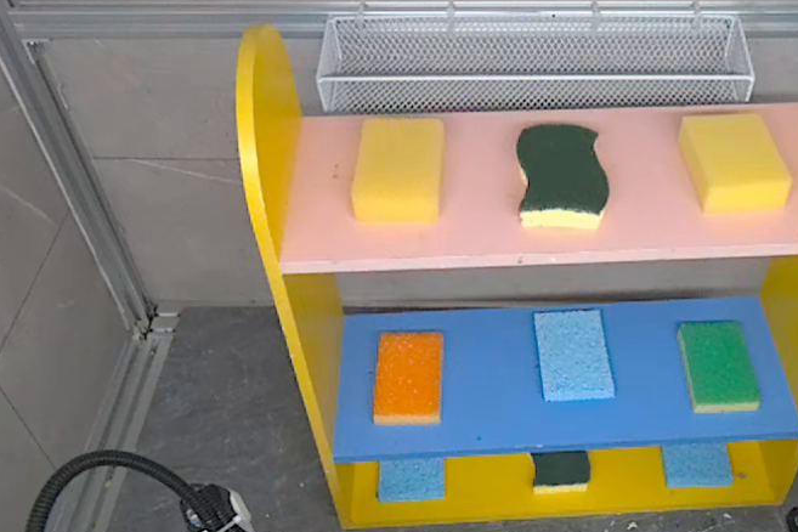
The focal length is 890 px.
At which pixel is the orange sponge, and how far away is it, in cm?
(408, 367), 95.6 cm
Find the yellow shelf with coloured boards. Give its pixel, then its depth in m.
(598, 311), 1.006 m
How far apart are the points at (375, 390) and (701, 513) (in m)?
0.403
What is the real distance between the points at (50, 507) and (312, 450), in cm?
37.3
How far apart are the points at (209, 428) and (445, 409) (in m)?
0.354
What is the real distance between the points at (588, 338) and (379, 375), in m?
0.233
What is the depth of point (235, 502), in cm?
67.1
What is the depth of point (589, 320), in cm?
100.3
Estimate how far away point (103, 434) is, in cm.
115.7
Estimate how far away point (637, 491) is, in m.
1.023
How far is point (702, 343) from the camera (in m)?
0.974
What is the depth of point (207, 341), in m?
1.197
